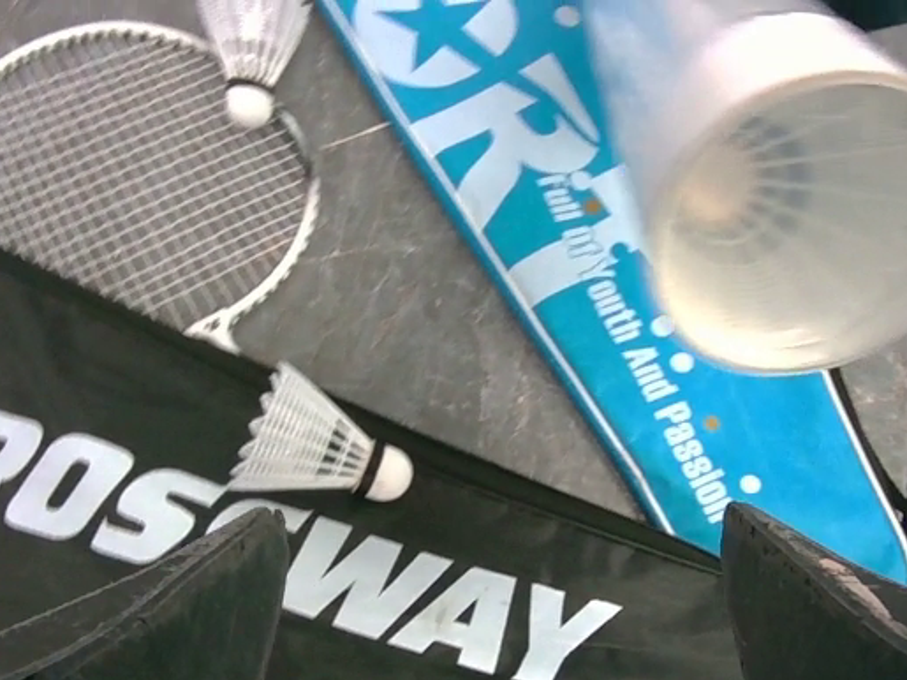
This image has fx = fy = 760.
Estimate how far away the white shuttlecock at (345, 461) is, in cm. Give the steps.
Physical size ≈ 7.8 cm
Endpoints: (250, 423), (407, 487)
Size in pixels = √((407 − 250)² + (487 − 423)²) = 170 px
Depth = focal length × physical size / size in pixels = 760 × 7.8 / 170 = 34.9 cm
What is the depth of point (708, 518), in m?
0.402
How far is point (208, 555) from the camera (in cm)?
11.3
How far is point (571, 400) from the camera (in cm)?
44.2
